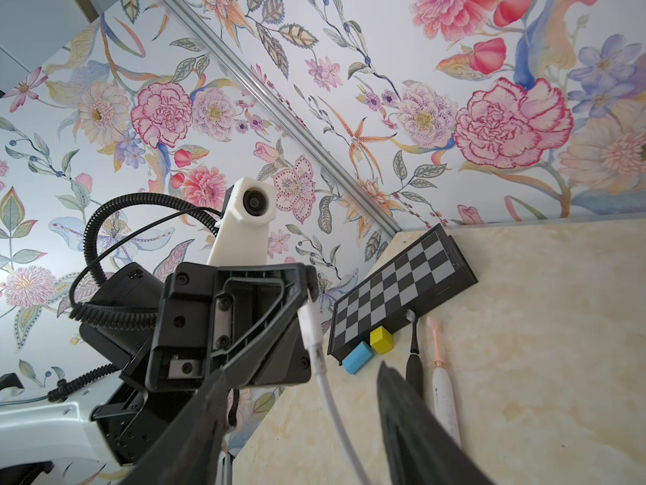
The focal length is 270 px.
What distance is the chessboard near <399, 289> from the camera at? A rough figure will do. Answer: 534 millimetres
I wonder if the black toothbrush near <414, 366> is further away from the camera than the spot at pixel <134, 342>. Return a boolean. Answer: True
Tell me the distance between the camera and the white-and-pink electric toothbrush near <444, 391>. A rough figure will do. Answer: 369 millimetres
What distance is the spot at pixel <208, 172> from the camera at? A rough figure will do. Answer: 709 millimetres
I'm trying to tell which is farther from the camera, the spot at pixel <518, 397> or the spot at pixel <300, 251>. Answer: The spot at pixel <300, 251>
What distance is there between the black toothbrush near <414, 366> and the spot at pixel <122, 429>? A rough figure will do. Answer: 360 millimetres
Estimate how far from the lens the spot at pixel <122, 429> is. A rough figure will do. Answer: 210 millimetres
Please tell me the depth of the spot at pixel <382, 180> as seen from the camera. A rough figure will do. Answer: 690 millimetres
